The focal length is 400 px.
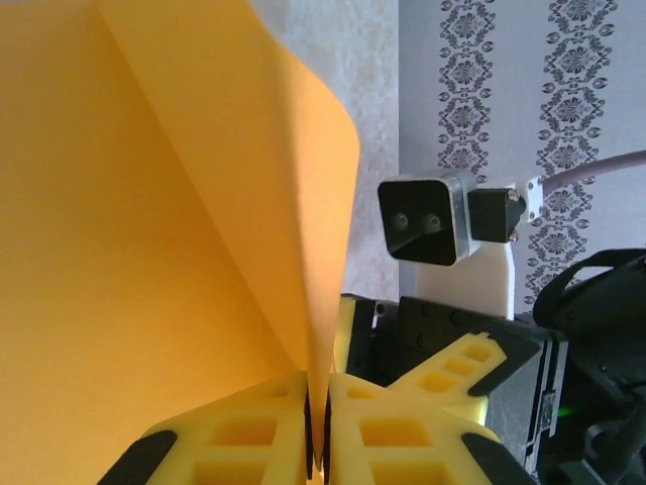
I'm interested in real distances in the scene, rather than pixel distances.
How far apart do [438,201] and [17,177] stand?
0.160 m

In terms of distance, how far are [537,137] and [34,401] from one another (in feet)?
1.950

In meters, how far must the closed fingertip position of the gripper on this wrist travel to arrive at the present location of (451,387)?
0.050

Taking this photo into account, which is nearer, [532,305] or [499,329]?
[499,329]

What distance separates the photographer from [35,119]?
13.5 centimetres

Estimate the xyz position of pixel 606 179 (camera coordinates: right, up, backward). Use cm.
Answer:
(37.6, 8.6, -50.9)

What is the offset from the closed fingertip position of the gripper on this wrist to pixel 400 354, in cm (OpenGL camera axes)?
(4.2, -2.0, -10.7)

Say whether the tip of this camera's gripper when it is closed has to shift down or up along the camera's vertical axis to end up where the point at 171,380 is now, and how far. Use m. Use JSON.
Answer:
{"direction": "down", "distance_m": 0.022}

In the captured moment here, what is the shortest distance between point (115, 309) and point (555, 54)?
1.908 ft

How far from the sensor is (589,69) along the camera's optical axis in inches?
19.23

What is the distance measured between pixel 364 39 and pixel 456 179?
299mm

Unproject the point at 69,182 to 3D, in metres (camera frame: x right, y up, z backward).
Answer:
(-0.090, 0.023, -0.144)

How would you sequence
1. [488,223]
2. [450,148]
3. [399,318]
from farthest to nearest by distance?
[450,148]
[399,318]
[488,223]

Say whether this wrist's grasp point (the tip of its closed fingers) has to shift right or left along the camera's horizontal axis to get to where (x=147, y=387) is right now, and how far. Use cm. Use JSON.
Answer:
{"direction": "left", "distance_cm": 6.9}

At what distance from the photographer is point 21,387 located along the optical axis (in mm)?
137

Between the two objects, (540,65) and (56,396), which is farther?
(540,65)

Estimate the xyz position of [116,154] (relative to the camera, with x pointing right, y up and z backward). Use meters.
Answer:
(-0.076, 0.035, -0.150)

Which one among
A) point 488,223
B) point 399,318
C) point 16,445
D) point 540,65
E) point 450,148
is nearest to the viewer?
point 16,445

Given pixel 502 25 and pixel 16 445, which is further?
pixel 502 25

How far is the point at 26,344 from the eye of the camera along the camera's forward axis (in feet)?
0.455

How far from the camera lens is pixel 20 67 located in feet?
0.426

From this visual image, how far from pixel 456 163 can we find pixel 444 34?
178 millimetres

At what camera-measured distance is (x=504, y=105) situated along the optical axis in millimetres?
539

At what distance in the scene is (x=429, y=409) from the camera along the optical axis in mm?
72

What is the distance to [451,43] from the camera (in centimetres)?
54.8

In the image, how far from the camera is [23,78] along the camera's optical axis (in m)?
0.131

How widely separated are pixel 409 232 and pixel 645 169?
0.478 m
